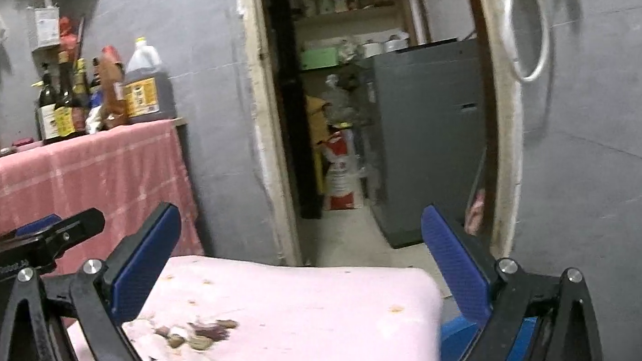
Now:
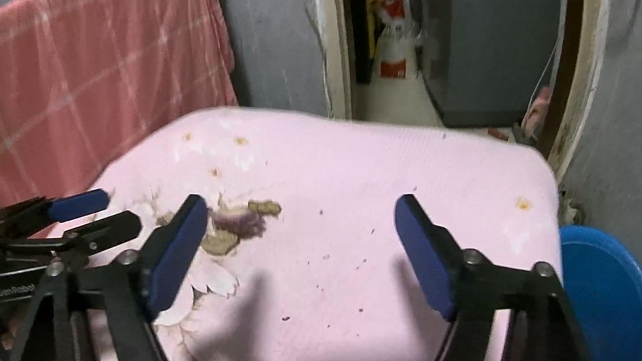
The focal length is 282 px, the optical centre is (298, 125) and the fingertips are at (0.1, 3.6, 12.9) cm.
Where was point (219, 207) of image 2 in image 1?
[198, 323]
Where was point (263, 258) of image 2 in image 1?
[228, 350]
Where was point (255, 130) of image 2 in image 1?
[217, 274]
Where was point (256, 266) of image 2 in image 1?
[224, 354]
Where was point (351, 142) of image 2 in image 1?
[284, 282]
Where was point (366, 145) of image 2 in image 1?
[295, 284]
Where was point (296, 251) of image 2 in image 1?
[248, 345]
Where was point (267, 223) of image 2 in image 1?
[229, 332]
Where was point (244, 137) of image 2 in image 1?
[210, 280]
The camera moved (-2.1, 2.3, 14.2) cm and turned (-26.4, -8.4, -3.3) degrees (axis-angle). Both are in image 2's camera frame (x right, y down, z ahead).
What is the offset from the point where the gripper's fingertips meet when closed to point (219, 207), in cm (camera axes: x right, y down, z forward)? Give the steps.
Same point in image 1: (198, 323)
Lens distortion: too large to triangulate
Estimated depth ≈ 21.9 cm
Right of the camera ≈ -6.5 cm
Down from the camera ≈ 6.8 cm
Offset = (right, down, depth) − fingertips = (-6.5, 6.8, 21.9) − (0.1, 3.6, 12.9) = (-6.6, 3.2, 9.0) cm
Between the fingers? no
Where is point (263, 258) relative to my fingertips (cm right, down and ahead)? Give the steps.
Same point in image 1: (228, 350)
Lens distortion: too large to triangulate
Estimated depth ≈ 16.6 cm
Right of the camera ≈ -2.2 cm
Down from the camera ≈ 8.6 cm
Offset = (right, down, depth) − fingertips = (-2.2, 8.6, 16.6) − (0.1, 3.6, 12.9) = (-2.3, 5.0, 3.7) cm
Between the fingers? no
